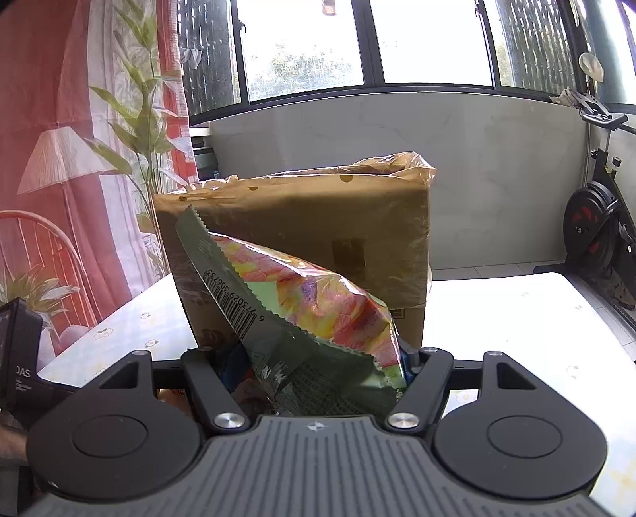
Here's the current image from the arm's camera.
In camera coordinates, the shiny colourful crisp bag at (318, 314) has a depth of 11 cm.
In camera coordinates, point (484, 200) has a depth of 141 cm.
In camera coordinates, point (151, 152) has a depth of 68 cm.
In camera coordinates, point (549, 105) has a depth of 110 cm.
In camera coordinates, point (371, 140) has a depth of 138 cm.
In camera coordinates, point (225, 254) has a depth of 11 cm.
